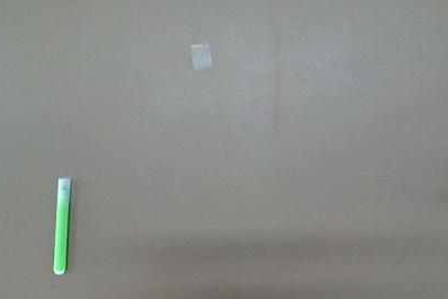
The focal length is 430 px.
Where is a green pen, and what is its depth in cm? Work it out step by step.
Position in the image: (63, 183)
Endpoints: (59, 274), (64, 179)
Size in the image = sqrt((64 - 59)^2 + (274 - 179)^2) = 95 px
Actual size ≈ 13.1 cm
Depth = focal length * actual size / size in the image = 430 * 13.1 / 95 = 59.3 cm
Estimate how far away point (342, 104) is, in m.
0.543
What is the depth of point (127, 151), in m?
0.566
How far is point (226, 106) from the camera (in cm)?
55.2
